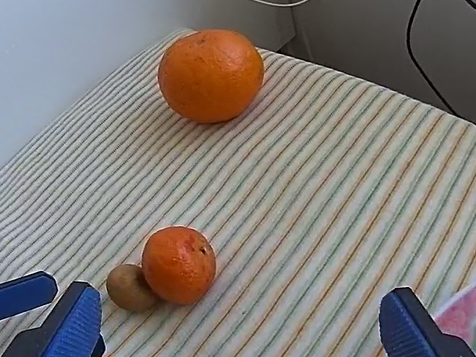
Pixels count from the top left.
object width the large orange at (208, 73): 7.0 centimetres
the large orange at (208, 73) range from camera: 26.1 centimetres
